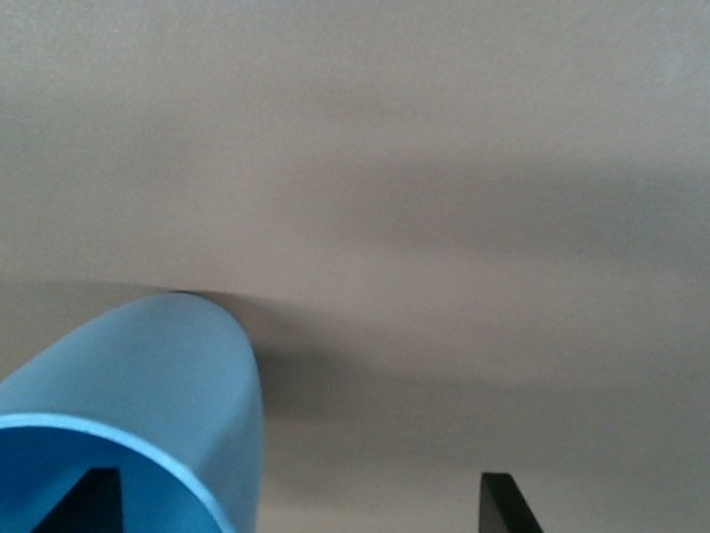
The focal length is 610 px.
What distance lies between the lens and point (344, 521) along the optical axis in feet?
0.80

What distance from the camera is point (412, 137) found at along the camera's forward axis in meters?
0.20

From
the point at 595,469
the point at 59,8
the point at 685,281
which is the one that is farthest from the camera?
the point at 595,469

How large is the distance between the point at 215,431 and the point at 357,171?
100 millimetres

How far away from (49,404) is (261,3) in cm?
13.3

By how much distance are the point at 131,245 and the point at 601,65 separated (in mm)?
166

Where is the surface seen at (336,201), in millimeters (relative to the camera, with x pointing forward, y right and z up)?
(206, -6, 22)

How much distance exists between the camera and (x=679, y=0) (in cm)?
18.7

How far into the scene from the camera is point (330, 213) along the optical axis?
8.16 inches

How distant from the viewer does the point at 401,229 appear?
20.9 cm

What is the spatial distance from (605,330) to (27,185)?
0.681ft

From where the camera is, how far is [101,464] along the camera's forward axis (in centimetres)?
19.6

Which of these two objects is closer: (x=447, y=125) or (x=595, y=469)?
(x=447, y=125)

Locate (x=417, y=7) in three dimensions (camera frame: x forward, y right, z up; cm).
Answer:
(18.8, 1.9, 8.0)

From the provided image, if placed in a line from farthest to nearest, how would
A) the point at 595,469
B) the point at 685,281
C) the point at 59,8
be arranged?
the point at 595,469 → the point at 685,281 → the point at 59,8

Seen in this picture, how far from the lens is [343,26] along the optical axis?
0.622 ft

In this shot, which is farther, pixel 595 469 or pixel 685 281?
pixel 595 469

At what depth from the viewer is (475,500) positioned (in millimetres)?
241

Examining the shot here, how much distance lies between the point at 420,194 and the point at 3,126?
14.0cm

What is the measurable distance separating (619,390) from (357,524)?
11.4 centimetres

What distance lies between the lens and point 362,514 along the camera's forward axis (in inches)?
9.57

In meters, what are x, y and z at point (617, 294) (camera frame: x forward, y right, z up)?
(0.215, 0.092, -0.010)

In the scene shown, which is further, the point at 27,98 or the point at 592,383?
the point at 592,383
